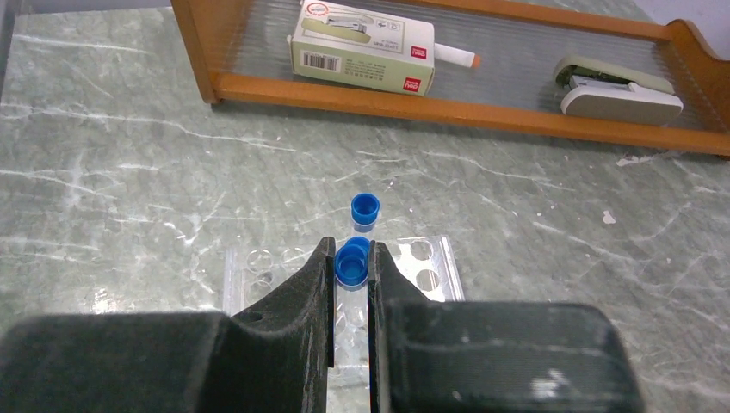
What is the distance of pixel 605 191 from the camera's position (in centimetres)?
31.9

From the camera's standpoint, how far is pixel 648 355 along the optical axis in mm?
249

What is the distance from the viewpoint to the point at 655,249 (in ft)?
0.969

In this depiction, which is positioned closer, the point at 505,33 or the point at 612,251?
the point at 612,251

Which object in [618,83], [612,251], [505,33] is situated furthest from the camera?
[505,33]

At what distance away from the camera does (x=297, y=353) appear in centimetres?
6.2

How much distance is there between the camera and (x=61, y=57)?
0.308m

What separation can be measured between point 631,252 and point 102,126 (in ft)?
1.374

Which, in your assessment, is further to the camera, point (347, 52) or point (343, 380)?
point (347, 52)

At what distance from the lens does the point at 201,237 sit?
0.808 ft

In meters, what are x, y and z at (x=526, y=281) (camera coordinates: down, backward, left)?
(0.055, -0.264, -0.110)

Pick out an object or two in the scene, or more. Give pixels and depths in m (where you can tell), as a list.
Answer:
- blue-capped tube [351, 264]: 0.134 m
- clear tube rack [426, 269]
- small box [361, 39]: 0.291 m
- white stapler [615, 91]: 0.314 m

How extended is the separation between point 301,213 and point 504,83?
0.755 ft

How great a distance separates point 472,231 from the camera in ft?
0.914

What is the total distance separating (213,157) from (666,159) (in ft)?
1.332

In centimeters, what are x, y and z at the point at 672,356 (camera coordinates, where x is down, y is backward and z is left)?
(10.3, -25.1, -20.4)

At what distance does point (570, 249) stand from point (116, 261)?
314 mm

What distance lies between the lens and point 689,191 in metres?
0.335
